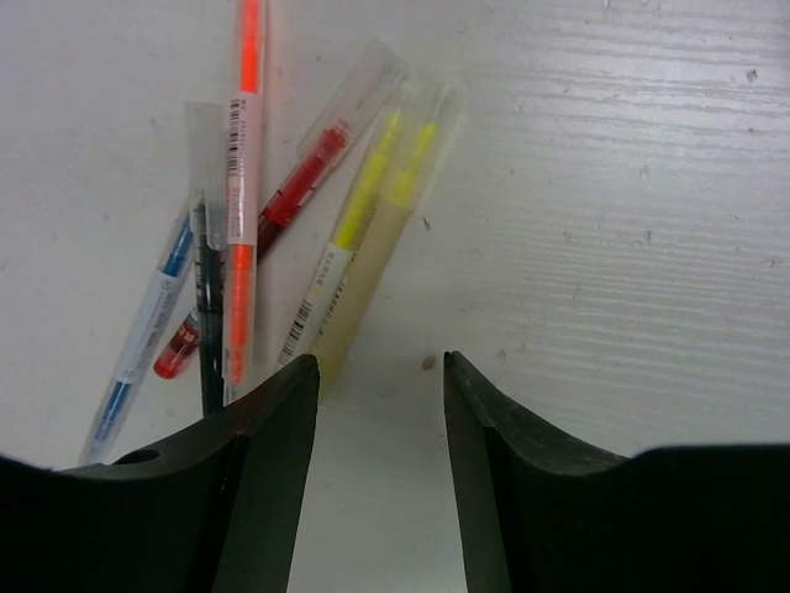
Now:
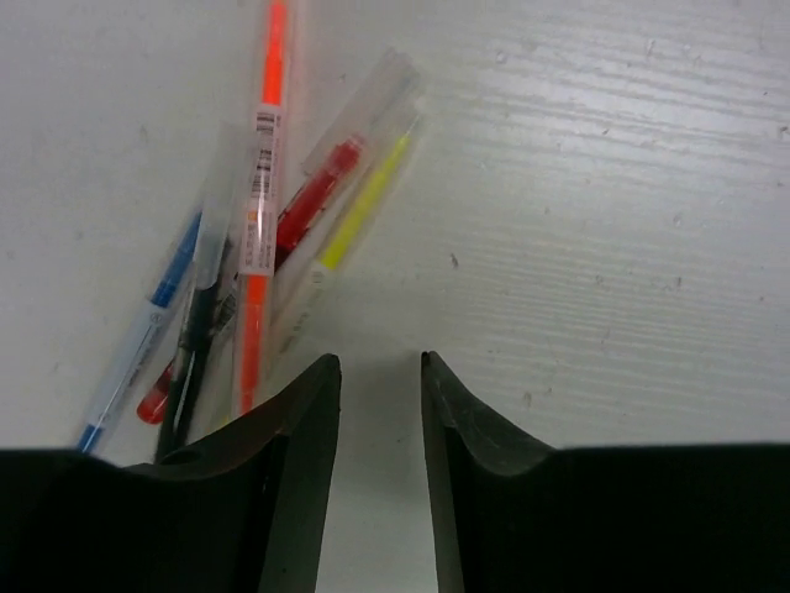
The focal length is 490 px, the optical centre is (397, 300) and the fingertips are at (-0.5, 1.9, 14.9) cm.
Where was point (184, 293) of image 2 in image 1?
[191, 263]
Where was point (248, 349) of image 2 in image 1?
[238, 310]
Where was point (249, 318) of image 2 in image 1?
[237, 282]
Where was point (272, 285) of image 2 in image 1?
[260, 255]
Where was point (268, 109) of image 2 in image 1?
[243, 96]
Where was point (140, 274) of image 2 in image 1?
[154, 248]
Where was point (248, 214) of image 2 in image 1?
[228, 190]
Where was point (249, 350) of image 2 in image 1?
[239, 311]
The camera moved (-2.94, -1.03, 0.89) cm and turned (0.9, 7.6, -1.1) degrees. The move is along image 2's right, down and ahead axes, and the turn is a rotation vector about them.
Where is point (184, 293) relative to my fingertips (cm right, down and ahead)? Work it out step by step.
Match in image 1: (191, 263)
Lens distortion: small
With the camera's turn undone = (191, 263) rotated by (-0.9, -7.6, 1.1) degrees = (111, 264)
Shift in x = 111 - 184 = -73 px
Pixels from centre = 111 - 397 = -286 px
Depth = (focal length * move right - pixels from centre * move ahead) / shift = (490 * (-2.94) - (-286) * 0.89) / (-73) = (-1440.6 - (-254.54)) / (-73) = -1186.06 / (-73) = 16.2 cm
Right of the camera = (x - centre x) * depth / focal length = (184 - 397) * 16.2 / 490 = -7.0 cm
Down from the camera = (y - centre y) * depth / focal length = (293 - 300) * 16.2 / 490 = -0.2 cm
Offset = (right, down, depth) - fingertips = (-7.0, -0.2, 16.2) - (-0.5, 1.9, 14.9) = (-6.5, -2.1, 1.3) cm
Would closing now pinch that exact spot? no
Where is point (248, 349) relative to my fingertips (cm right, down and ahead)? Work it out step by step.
Match in image 1: (238, 310)
Lens distortion: small
With the camera's turn undone = (238, 310) rotated by (-0.9, -7.6, 1.1) degrees = (162, 315)
Shift in x = 162 - 248 = -86 px
Pixels from centre = 162 - 397 = -235 px
Depth = (focal length * move right - pixels from centre * move ahead) / shift = (490 * (-2.94) - (-235) * 0.89) / (-86) = (-1440.6 - (-209.15)) / (-86) = -1231.45 / (-86) = 14.3 cm
Right of the camera = (x - centre x) * depth / focal length = (248 - 397) * 14.3 / 490 = -4.3 cm
Down from the camera = (y - centre y) * depth / focal length = (349 - 300) * 14.3 / 490 = 1.4 cm
Offset = (right, down, depth) - fingertips = (-4.3, 1.4, 14.3) - (-0.5, 1.9, 14.9) = (-3.8, -0.5, -0.6) cm
Would closing now pinch that exact spot? maybe
